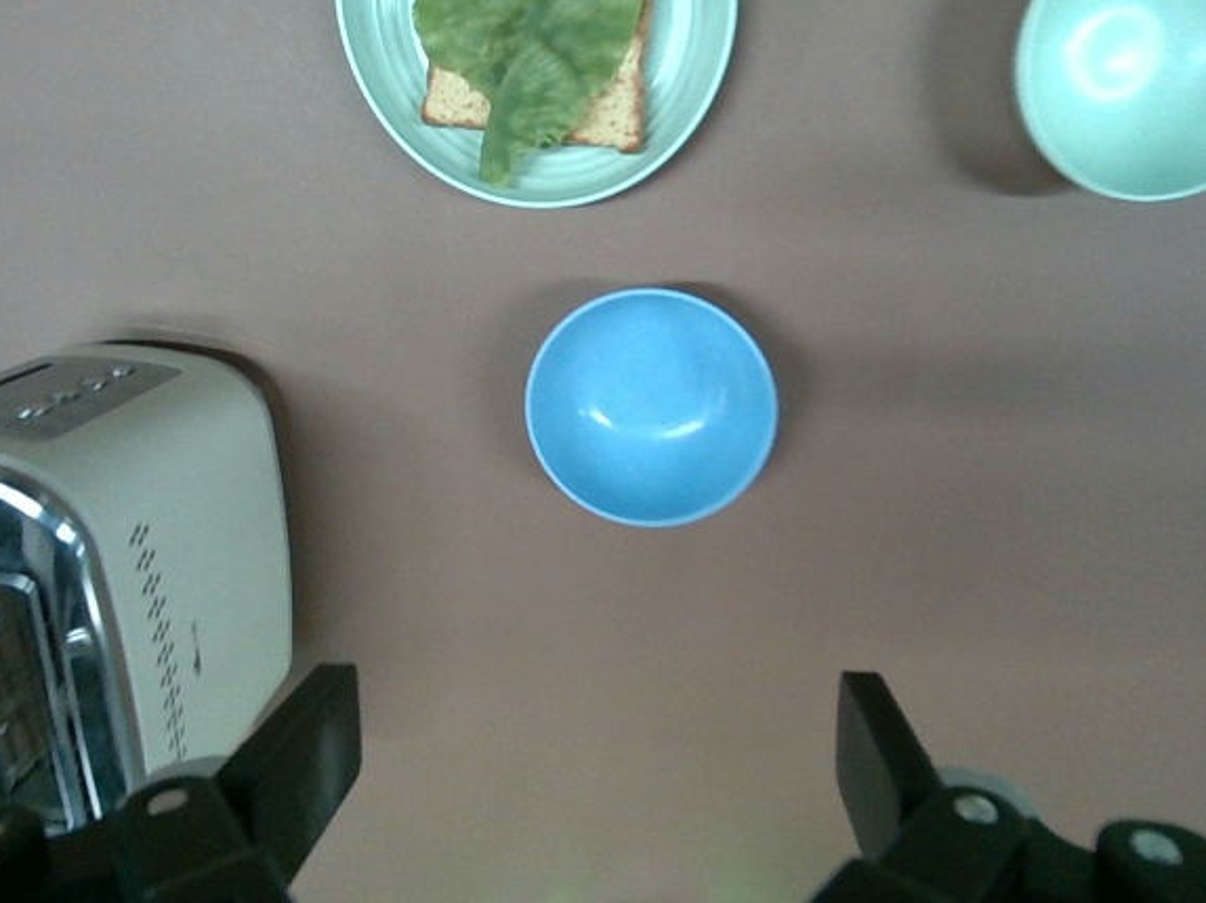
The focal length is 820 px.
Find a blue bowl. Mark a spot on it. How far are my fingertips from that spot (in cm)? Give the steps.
Where the fingertips would meet: pixel (600, 715), depth ≈ 16.4 cm
Blue bowl: pixel (652, 389), depth ≈ 47.7 cm
Ahead = object depth − fingertip depth = 47.7 − 16.4 = 31.3 cm
Right of the fingertips ≈ 1.1 cm
Down from the fingertips ≈ -7.3 cm
Straight-line distance = √(ahead² + right² + down²) = √(31.3² + 1.1² + (-7.3)²) = 32.2 cm
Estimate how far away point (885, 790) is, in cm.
11.8
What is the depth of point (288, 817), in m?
0.123
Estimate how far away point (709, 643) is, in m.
0.545
